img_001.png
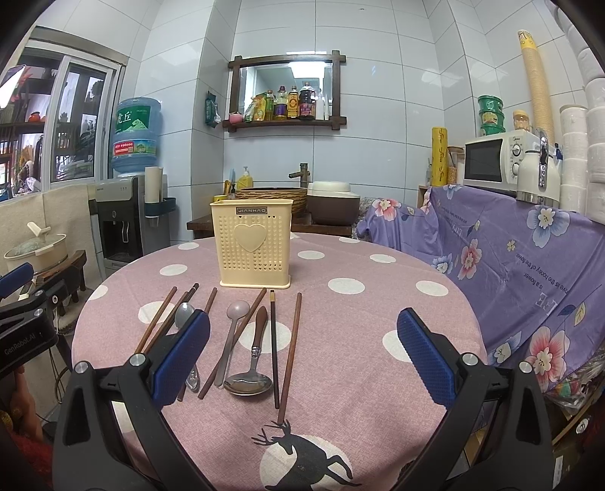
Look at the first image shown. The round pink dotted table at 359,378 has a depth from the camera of 21.2cm.
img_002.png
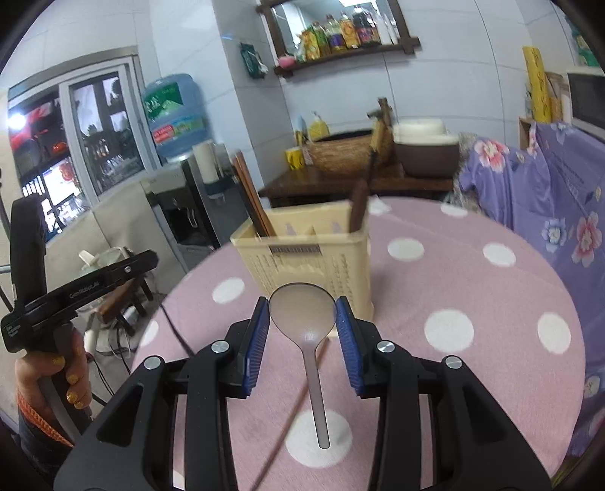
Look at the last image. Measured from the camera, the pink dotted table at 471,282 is 28.6cm away.
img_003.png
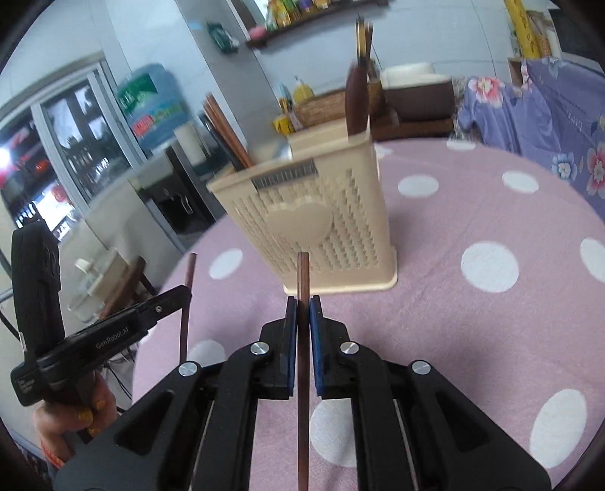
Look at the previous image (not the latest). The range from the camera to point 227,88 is 82.3cm.
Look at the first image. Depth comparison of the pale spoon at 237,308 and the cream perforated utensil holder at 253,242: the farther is the cream perforated utensil holder.
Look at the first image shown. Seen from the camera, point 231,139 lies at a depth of 137.4cm.
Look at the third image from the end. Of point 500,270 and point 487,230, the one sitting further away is point 487,230.
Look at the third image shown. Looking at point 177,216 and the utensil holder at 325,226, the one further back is point 177,216.
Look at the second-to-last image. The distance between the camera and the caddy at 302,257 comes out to 22.5cm.
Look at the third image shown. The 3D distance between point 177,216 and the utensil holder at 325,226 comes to 105.0cm.
